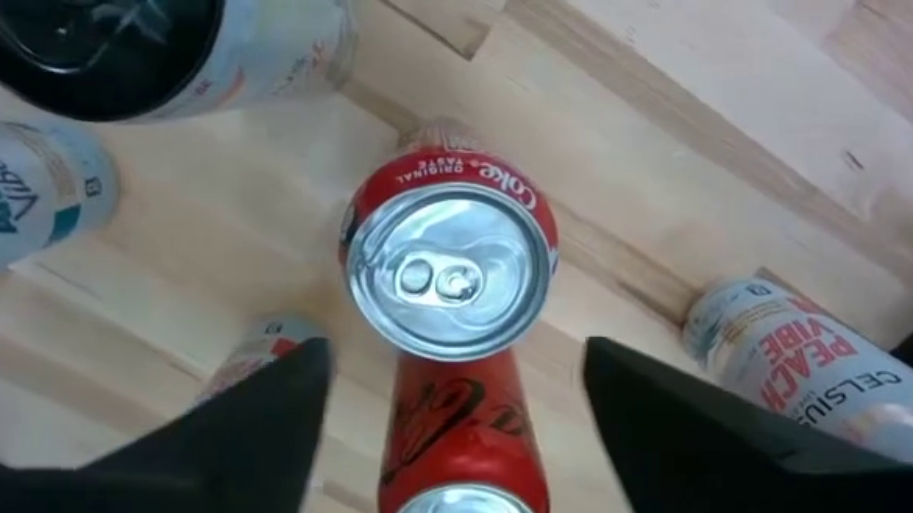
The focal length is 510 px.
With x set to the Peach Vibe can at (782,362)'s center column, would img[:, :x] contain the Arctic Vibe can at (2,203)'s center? yes
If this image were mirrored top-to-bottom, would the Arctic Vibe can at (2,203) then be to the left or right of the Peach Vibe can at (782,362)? left
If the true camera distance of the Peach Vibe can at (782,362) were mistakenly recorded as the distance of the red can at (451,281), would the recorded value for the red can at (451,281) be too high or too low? too high
